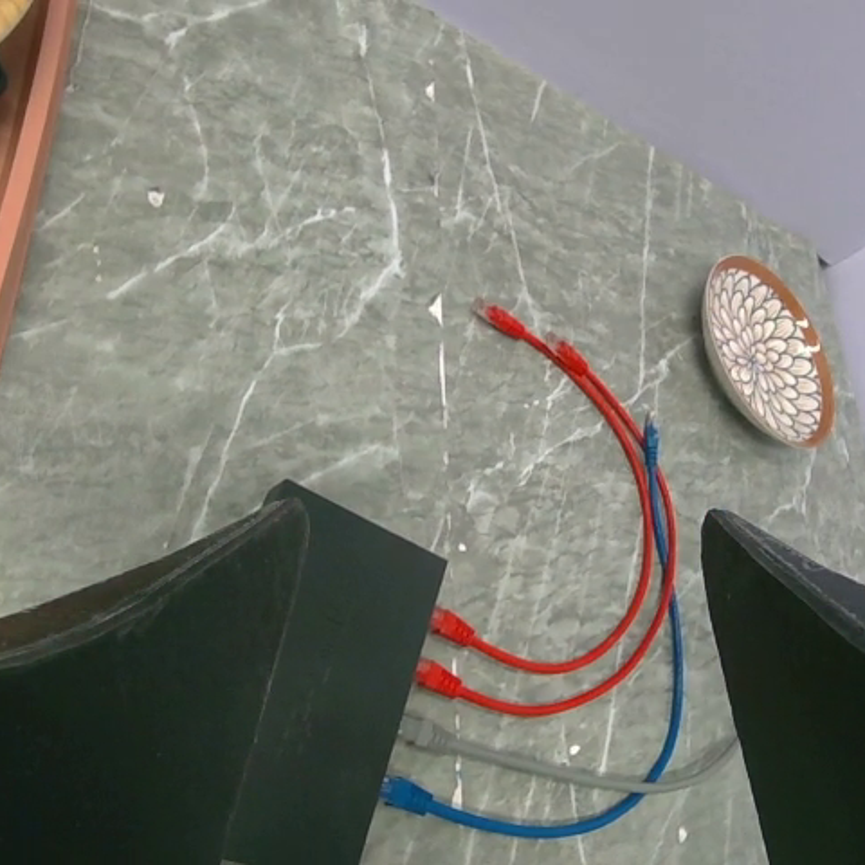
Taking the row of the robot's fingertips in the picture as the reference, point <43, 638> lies below it.
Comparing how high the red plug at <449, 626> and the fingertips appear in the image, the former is lower.
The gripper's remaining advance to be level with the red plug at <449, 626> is 84 millimetres.
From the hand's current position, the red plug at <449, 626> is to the left.
